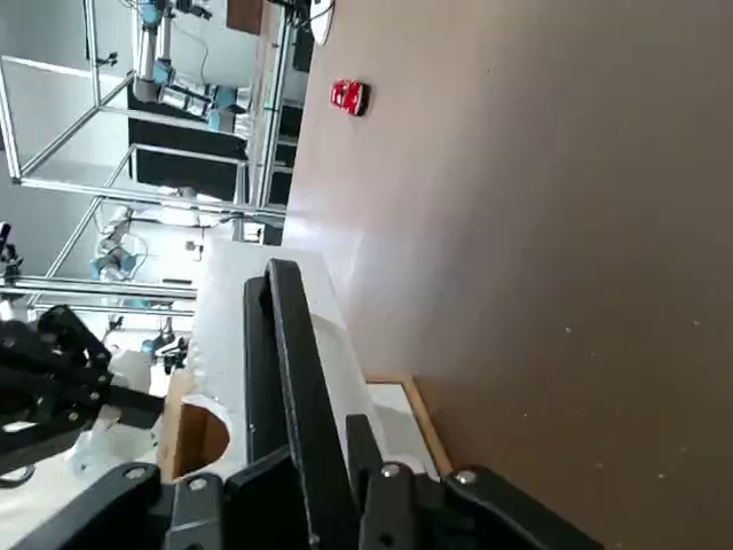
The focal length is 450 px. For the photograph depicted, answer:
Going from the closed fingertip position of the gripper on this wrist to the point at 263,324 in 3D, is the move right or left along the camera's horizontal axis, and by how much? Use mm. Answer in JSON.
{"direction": "left", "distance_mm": 39}

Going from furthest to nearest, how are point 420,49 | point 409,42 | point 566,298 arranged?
1. point 409,42
2. point 420,49
3. point 566,298

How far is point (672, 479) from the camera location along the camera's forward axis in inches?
7.07

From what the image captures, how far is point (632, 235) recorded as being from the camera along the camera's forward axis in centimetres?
20.7

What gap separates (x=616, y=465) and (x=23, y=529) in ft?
5.67

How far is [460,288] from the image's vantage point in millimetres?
350

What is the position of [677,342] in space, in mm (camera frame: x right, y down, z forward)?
(129, 27, 183)

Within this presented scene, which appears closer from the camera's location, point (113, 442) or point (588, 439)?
point (588, 439)

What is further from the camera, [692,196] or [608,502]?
[608,502]

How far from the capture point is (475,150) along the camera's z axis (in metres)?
0.35

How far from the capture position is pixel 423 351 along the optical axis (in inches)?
15.94

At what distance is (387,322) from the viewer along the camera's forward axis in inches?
19.48

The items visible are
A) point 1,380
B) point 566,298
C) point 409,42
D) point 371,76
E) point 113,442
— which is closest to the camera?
point 566,298

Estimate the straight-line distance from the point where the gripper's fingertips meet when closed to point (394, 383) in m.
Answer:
0.26

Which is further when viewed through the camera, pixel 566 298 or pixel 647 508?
pixel 566 298

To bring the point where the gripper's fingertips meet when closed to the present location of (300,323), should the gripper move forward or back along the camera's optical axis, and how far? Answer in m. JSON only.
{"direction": "forward", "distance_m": 0.019}

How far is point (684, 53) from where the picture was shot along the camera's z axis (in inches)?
7.51

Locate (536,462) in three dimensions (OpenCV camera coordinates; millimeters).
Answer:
(97, 107, 254)

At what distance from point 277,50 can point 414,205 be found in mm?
1679

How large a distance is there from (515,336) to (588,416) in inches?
2.77

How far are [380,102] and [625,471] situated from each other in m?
0.51

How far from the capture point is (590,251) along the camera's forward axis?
0.757ft

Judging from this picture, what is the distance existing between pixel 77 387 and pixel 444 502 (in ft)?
0.95

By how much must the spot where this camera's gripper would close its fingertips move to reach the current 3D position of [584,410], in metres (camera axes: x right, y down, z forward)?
(0.119, 0.014, 0.070)

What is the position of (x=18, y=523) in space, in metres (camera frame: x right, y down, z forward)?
(-1.049, 0.739, 1.330)

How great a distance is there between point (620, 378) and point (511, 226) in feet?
0.40

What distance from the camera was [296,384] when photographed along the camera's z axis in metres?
0.15
